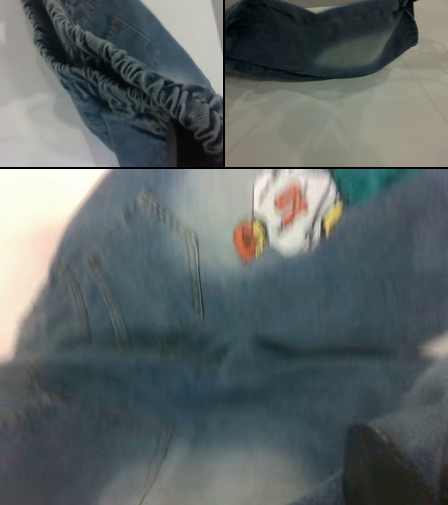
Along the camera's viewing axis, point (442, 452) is 10.7 cm out.
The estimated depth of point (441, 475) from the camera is 10.5 cm.
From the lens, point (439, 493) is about 10.6 cm away.
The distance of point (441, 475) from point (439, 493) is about 0.5 cm.
